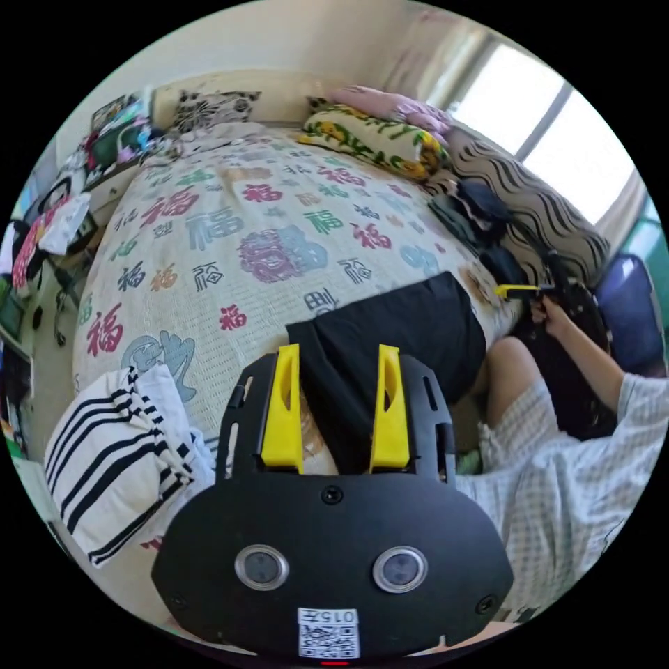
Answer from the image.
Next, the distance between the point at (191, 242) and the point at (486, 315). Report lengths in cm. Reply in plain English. Looks like 85.3 centimetres.
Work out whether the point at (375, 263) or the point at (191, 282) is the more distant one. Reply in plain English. The point at (375, 263).
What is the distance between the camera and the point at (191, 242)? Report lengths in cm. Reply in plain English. Maybe 34.0 centimetres.
